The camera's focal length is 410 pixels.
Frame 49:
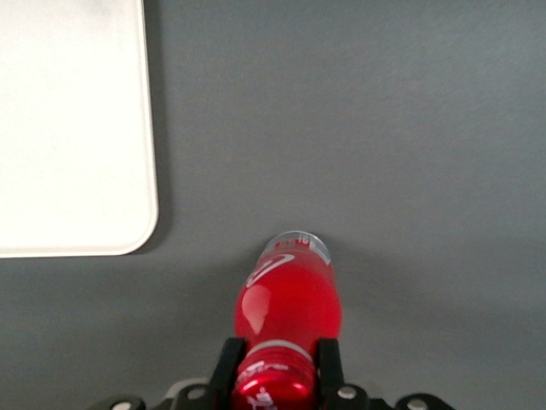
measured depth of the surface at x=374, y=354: 32 cm
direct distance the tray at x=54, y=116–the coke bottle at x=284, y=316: 26 cm
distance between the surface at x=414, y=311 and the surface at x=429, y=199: 9 cm
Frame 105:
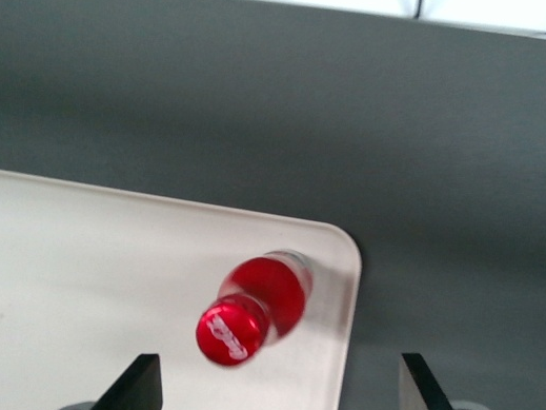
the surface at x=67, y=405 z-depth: 36 cm
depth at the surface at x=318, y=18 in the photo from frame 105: 36 cm
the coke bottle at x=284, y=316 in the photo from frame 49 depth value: 15 cm
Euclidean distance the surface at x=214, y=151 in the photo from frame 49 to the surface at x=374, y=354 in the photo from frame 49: 21 cm
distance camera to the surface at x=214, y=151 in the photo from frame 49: 31 cm
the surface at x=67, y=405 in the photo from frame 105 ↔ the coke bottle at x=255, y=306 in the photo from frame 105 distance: 27 cm
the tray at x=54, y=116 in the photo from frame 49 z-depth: 31 cm
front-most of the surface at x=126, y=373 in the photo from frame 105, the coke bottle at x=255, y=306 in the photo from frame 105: The surface at x=126, y=373 in the photo from frame 105
